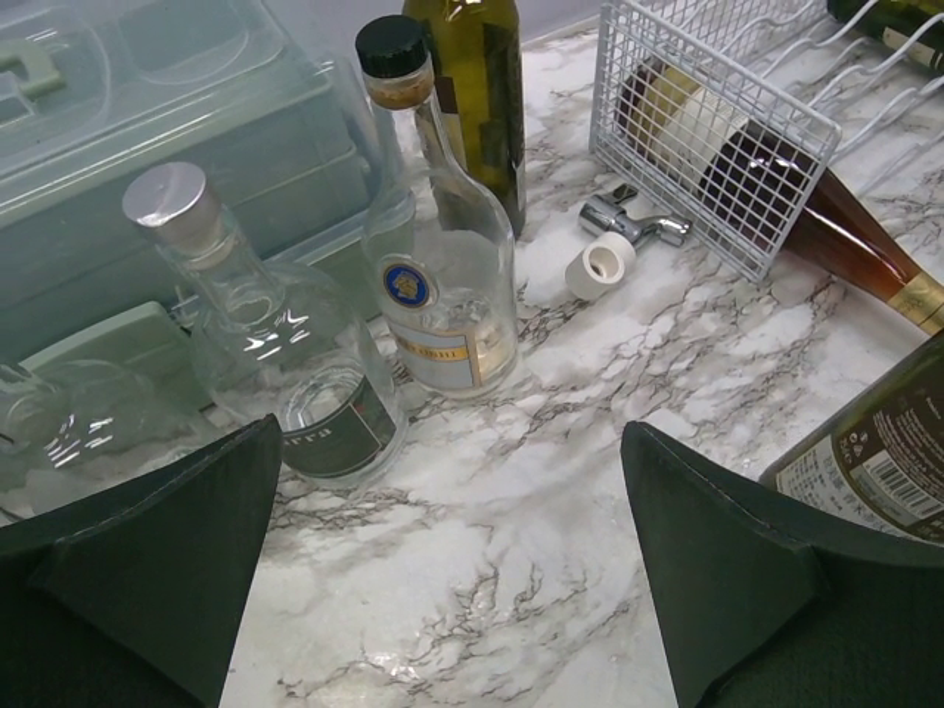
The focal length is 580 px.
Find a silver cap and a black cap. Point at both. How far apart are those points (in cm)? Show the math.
Silver cap: at (171, 202), depth ≈ 21.5 cm
Black cap: at (391, 44), depth ≈ 22.5 cm
Gap in the image plane ≈ 10.4 cm
Depth gap = 22.5 − 21.5 = 1.0 cm
Straight-line distance = √(gap in the image plane² + depth gap²) = √(10.4² + 1.0²) = 10.4 cm
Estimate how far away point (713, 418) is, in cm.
40.4
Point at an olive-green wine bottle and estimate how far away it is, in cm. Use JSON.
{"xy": [474, 37], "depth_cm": 33.9}
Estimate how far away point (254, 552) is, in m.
0.13
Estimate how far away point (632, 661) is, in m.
0.34
